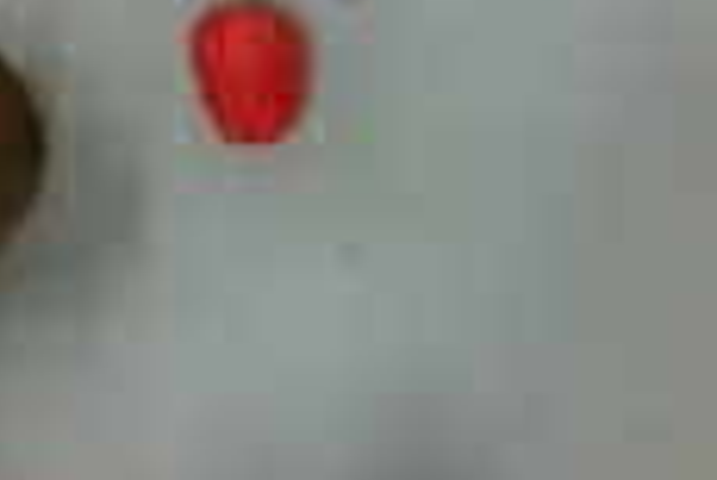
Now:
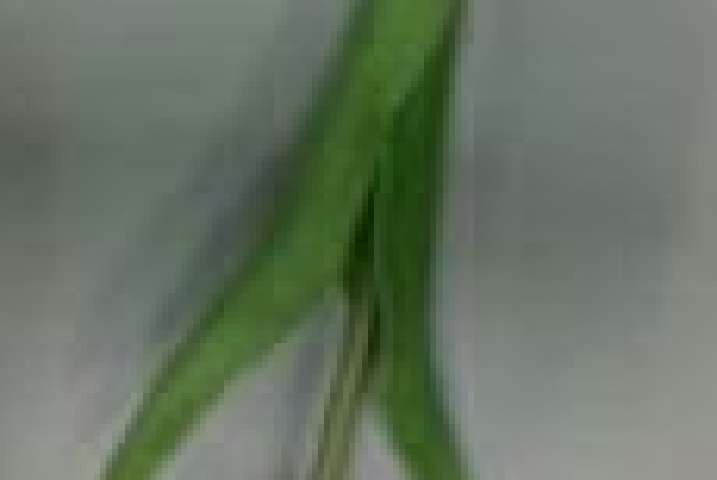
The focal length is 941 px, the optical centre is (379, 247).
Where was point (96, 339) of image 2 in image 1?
out of view
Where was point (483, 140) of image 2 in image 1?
out of view
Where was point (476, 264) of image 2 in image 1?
out of view
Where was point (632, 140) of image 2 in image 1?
out of view
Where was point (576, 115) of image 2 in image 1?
out of view
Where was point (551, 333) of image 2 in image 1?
out of view
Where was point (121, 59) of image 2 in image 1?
out of view
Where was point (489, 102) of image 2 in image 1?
out of view
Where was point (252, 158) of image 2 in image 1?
out of view
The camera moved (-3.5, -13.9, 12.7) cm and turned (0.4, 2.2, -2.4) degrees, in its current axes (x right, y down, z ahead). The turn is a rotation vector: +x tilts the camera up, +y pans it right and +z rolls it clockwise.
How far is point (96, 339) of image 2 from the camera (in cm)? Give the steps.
Same point in image 1: out of view, so can't triangulate
Estimated depth ≈ 16.0 cm
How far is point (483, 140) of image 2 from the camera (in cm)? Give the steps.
Same point in image 1: out of view, so can't triangulate
Estimated depth ≈ 14.7 cm
